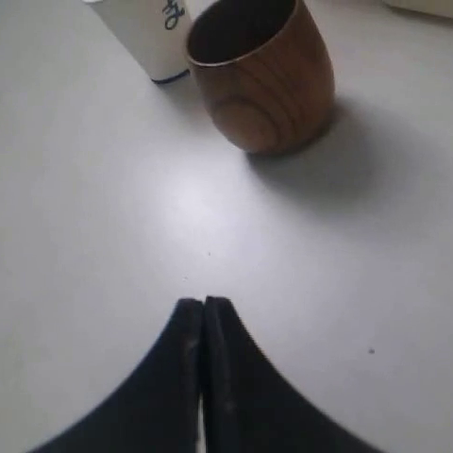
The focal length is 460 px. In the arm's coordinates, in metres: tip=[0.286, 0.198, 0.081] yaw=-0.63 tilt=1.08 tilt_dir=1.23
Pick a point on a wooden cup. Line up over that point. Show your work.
Wooden cup: at (260, 75)
Going straight down, the gripper lands at: (315, 418)
Gap right in the picture ≈ 0.012 m (as if seen from straight overhead; perspective puts the point's pixel left of the landing spot)
Gap up in the picture ≈ 0.142 m
Picture right, in the arm's axes = (cos(yaw), sin(yaw)) = (cos(-0.63), sin(-0.63)) = (0.808, -0.589)
Picture up, in the arm's axes = (-sin(yaw), cos(yaw)) = (0.589, 0.808)
Move = gap right × picture right + gap up × picture up = 0.012 × (0.808, -0.589) + 0.142 × (0.589, 0.808) = (0.093, 0.108) m
New position = tip + move = (0.286, 0.198) + (0.093, 0.108) = (0.379, 0.306) m
Length of the move = √(0.093² + 0.108²) = 0.143 m
Lined up already (within 0.02 m)? 0.143 ≥ 0.02, so no
